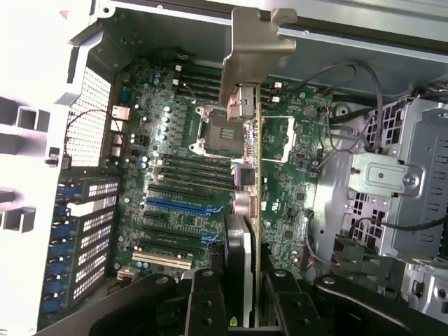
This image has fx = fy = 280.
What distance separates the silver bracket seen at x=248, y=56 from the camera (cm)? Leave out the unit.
11
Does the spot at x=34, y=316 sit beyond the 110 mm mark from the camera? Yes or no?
yes
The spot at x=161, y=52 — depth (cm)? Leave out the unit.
38
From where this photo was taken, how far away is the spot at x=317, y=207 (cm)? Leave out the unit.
42
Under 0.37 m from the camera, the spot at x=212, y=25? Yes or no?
yes
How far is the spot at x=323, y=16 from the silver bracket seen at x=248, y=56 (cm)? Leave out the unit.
41
